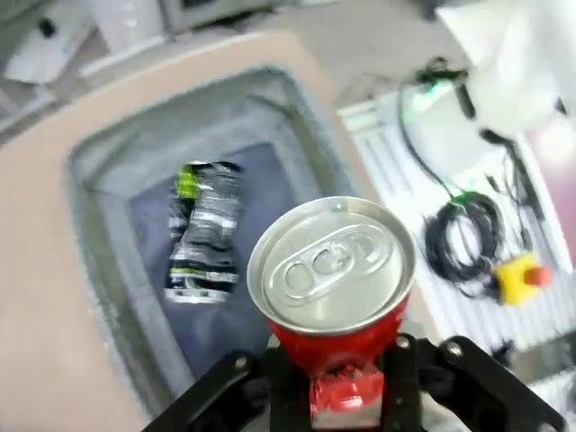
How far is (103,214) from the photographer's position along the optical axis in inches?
11.29

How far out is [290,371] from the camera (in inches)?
3.68

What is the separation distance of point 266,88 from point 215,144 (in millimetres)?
76

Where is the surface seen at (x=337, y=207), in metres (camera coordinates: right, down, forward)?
(0.016, -0.005, 0.105)

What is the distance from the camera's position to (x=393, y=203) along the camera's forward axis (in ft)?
1.615

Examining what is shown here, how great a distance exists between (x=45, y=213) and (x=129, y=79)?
0.607ft

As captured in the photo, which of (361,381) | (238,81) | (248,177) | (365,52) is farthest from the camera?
(365,52)

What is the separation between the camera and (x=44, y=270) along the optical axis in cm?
28.1

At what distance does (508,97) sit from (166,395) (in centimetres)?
47.4

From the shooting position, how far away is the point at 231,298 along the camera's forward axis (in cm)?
29.4

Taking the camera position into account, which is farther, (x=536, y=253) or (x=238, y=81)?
(x=536, y=253)

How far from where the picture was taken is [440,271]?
1.567 ft

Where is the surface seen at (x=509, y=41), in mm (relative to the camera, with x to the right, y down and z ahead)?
(242, -196, 258)

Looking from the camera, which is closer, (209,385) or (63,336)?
(209,385)

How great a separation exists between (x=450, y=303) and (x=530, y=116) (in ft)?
1.045

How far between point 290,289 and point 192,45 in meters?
1.559

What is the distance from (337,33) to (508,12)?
1.056 meters

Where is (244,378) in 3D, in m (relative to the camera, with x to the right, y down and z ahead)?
(-0.014, 0.049, 0.092)

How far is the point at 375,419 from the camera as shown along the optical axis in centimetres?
7.5

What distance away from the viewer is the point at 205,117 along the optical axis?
0.290 meters

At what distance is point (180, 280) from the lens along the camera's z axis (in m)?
0.244

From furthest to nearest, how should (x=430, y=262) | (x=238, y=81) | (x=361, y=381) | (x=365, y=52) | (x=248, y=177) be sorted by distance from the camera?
(x=365, y=52), (x=430, y=262), (x=248, y=177), (x=238, y=81), (x=361, y=381)

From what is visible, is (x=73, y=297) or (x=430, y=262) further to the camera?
(x=430, y=262)
